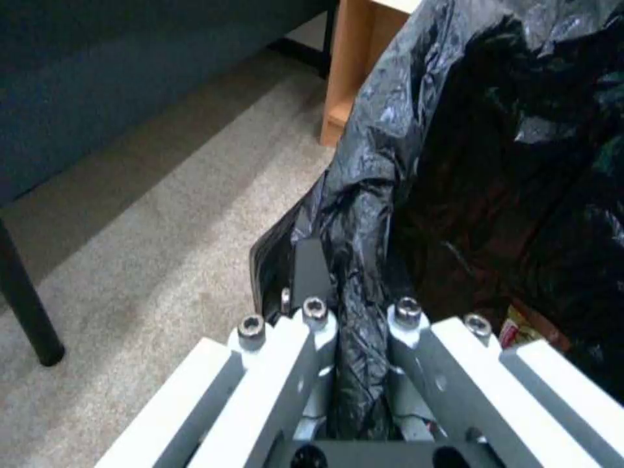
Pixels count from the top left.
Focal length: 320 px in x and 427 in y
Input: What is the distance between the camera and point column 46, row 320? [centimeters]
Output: 39.0 cm or so.
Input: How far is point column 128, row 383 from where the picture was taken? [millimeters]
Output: I'd estimate 408 mm.
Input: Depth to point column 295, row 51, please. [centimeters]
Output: 112.8 cm from the camera.
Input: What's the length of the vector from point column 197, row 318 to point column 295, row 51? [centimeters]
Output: Roughly 88.1 cm.
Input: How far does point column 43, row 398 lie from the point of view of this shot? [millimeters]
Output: The depth is 384 mm.
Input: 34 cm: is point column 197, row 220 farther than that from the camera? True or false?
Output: True
